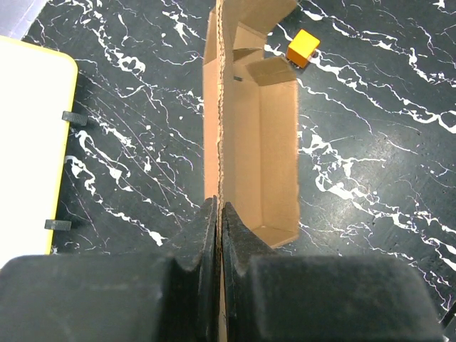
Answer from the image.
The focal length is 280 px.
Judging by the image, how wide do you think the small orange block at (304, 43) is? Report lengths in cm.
about 3.0 centimetres

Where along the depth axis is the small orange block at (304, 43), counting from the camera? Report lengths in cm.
about 34.5 centimetres

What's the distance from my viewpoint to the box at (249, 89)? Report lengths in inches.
about 12.4 inches

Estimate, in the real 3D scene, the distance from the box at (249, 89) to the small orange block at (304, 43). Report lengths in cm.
about 10.3 centimetres

